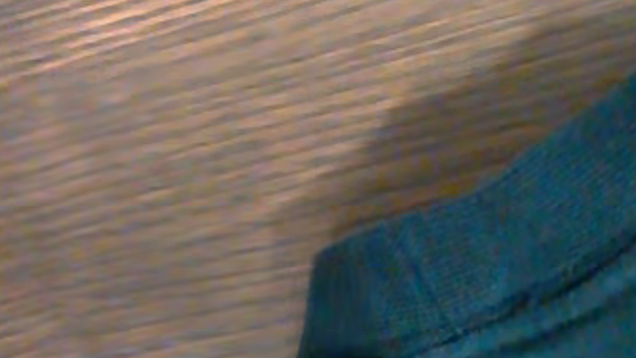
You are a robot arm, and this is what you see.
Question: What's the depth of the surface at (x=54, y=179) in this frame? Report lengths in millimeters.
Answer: 118

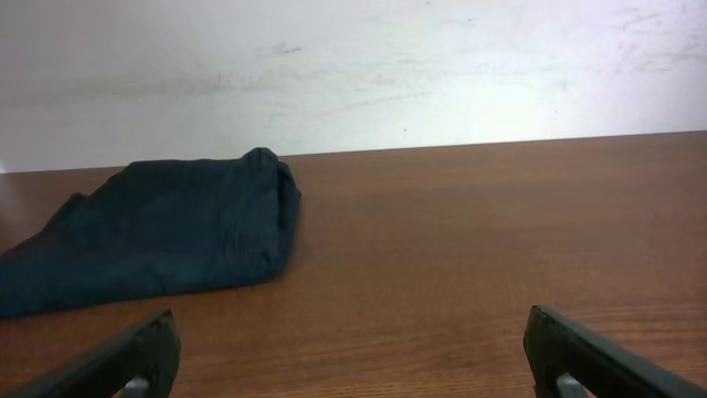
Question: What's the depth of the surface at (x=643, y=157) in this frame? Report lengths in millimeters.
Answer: 567

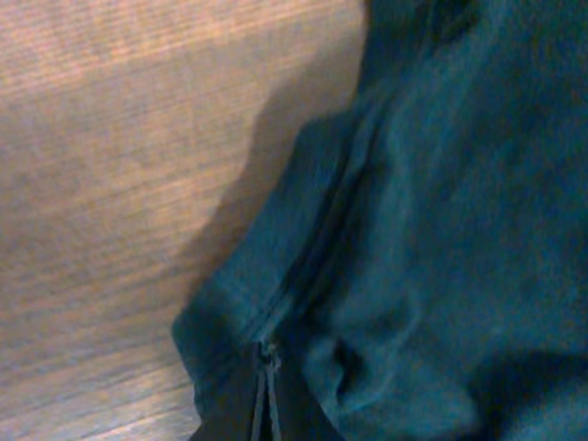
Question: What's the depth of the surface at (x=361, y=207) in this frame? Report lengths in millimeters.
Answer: 126

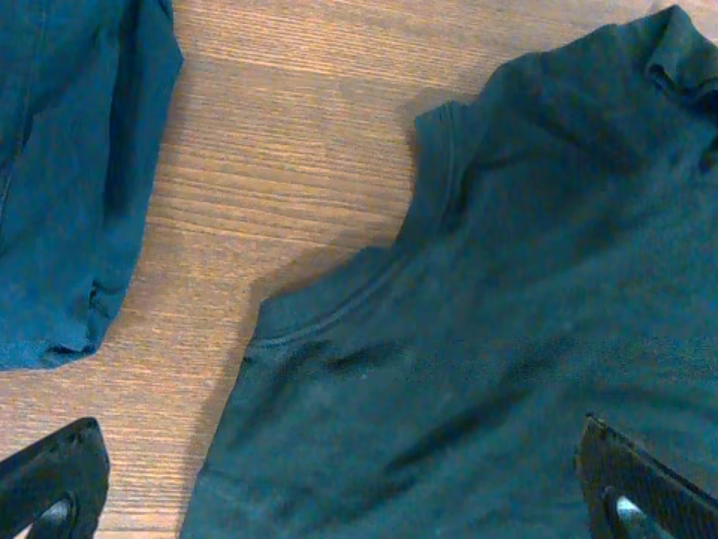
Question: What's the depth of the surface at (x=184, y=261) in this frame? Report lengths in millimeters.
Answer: 255

